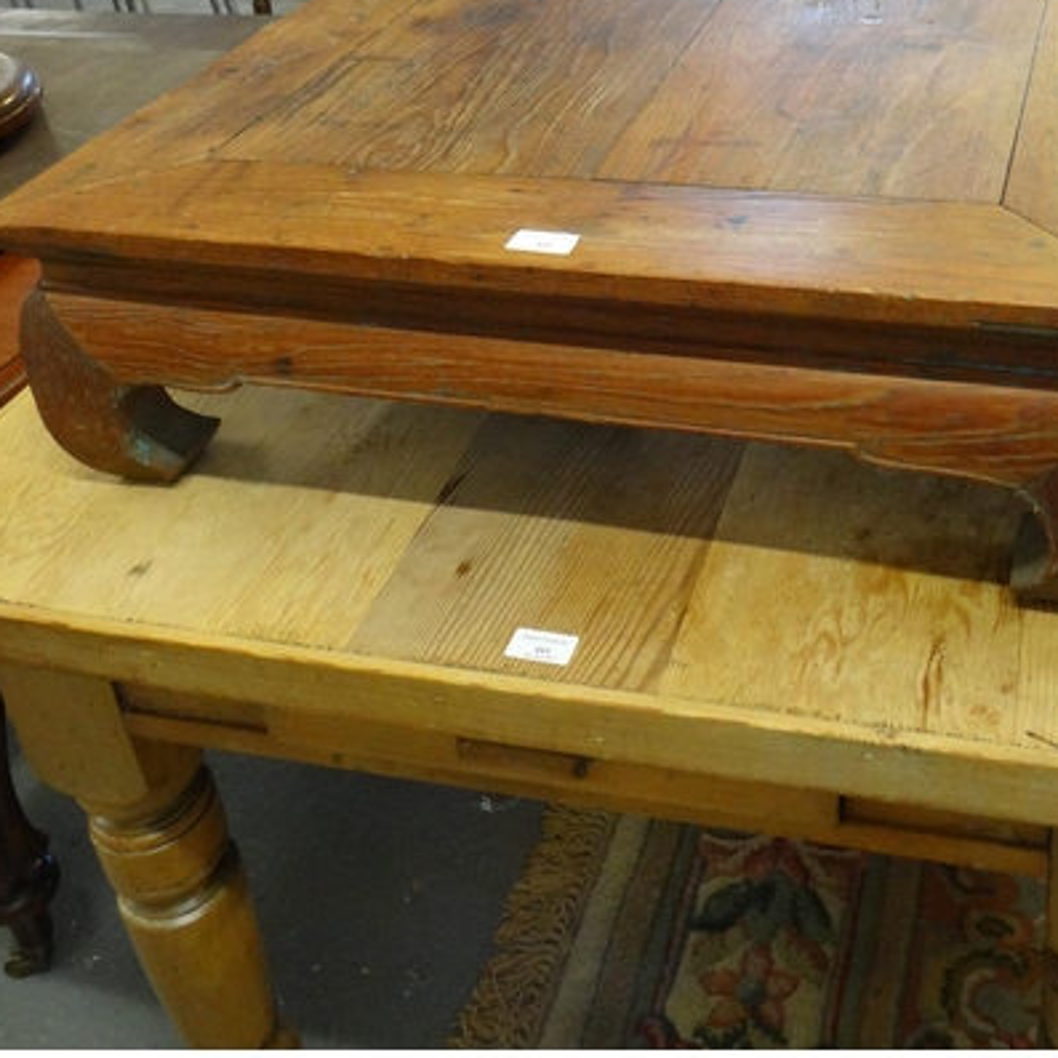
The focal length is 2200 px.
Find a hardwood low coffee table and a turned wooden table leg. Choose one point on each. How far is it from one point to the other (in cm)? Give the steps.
Hardwood low coffee table: pixel (702, 177), depth ≈ 169.3 cm
Turned wooden table leg: pixel (158, 856), depth ≈ 190.0 cm
Gap in the image plane ≈ 73.0 cm
Depth gap = 190.0 - 169.3 = 20.7 cm
Straight-line distance = √(gap in the image plane² + depth gap²) = √(73.0² + 20.7²) = 75.9 cm
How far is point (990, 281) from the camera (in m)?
1.514
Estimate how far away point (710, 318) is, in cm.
158.3
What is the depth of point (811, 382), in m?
1.581
